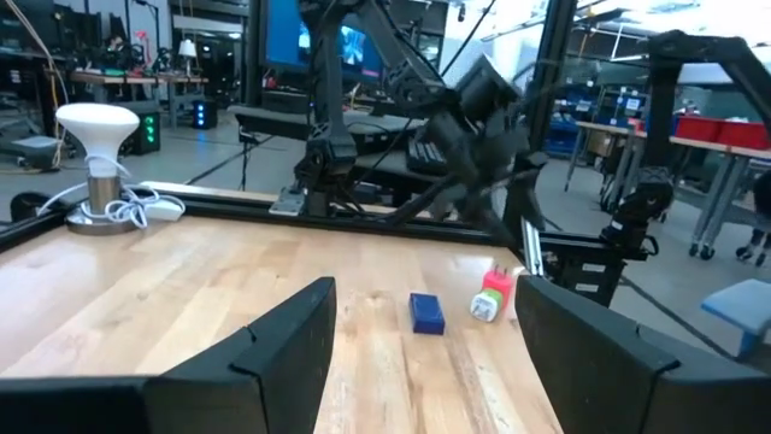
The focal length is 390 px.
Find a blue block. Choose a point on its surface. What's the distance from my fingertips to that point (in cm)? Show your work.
Where the fingertips would meet: pixel (424, 289), depth ≈ 11.0 cm
Blue block: pixel (424, 312), depth ≈ 44.2 cm
Ahead = object depth - fingertip depth = 44.2 - 11.0 = 33.2 cm
Right of the fingertips ≈ 3.1 cm
Down from the fingertips ≈ 8.4 cm
Straight-line distance = √(ahead² + right² + down²) = √(33.2² + 3.1² + 8.4²) = 34.4 cm
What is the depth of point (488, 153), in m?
0.480
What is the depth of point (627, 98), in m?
4.705
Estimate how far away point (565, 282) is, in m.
0.743
